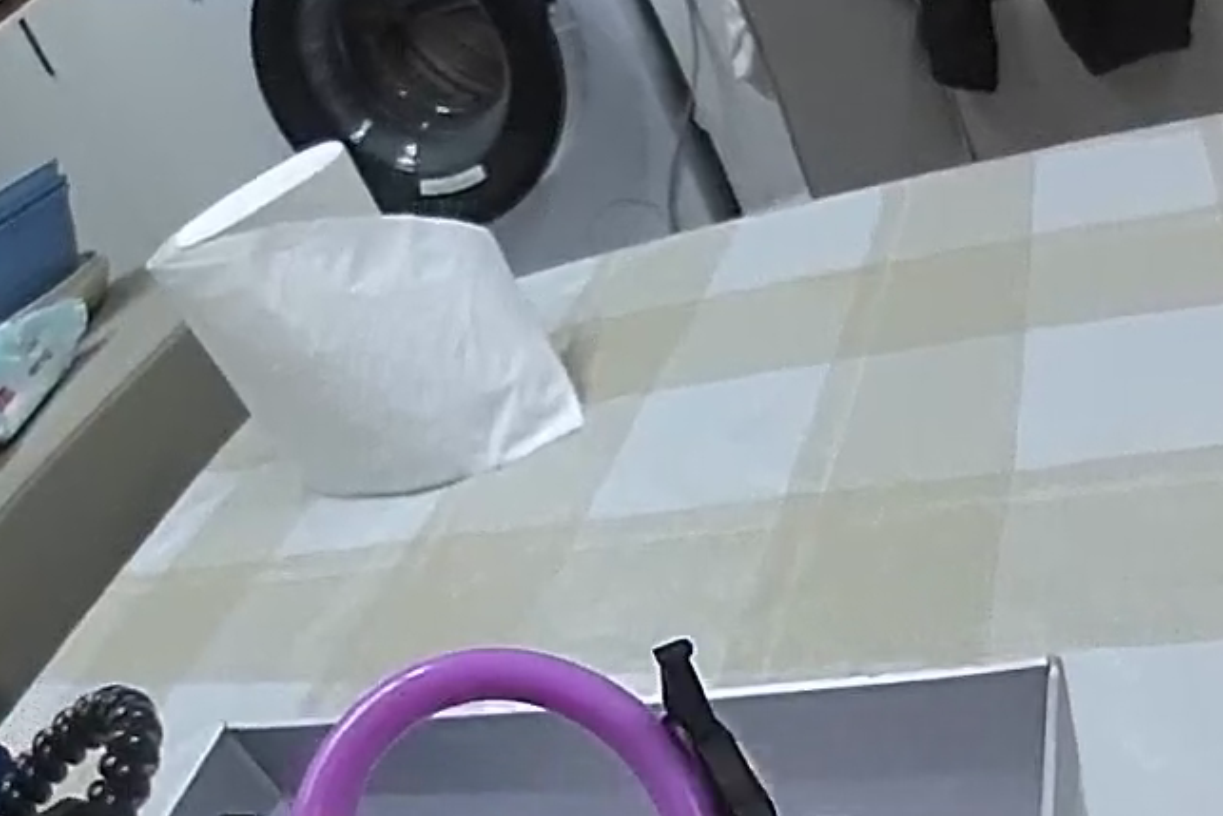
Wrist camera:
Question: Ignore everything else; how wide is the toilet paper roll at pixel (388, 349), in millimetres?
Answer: 122 mm

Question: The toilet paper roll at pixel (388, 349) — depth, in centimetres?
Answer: 43.9 cm

